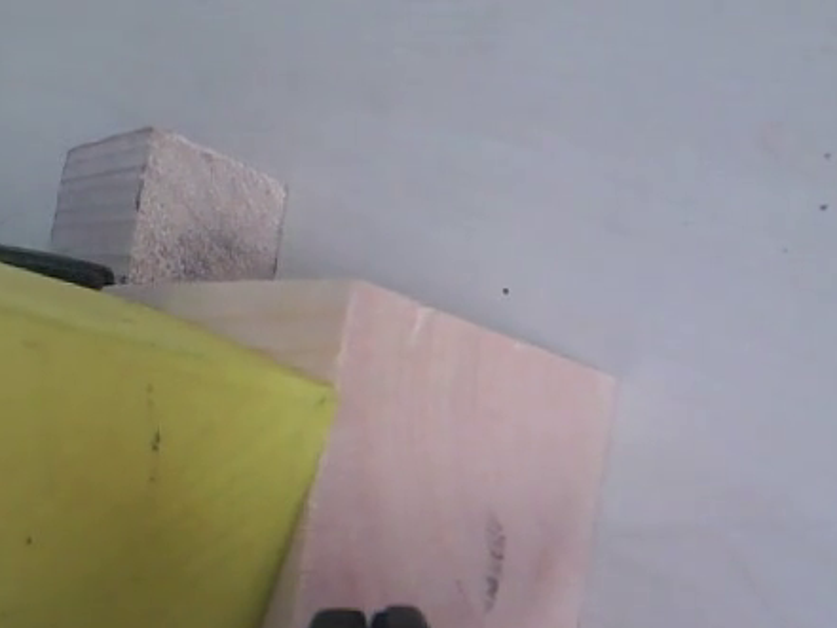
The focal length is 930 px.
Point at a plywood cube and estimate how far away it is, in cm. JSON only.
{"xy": [167, 209], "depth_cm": 26.2}
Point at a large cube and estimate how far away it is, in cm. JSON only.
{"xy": [465, 477], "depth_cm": 16.3}
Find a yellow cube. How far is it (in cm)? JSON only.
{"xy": [18, 513], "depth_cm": 11.7}
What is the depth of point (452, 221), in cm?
24.0
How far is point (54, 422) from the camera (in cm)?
11.7
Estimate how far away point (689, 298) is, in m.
0.190
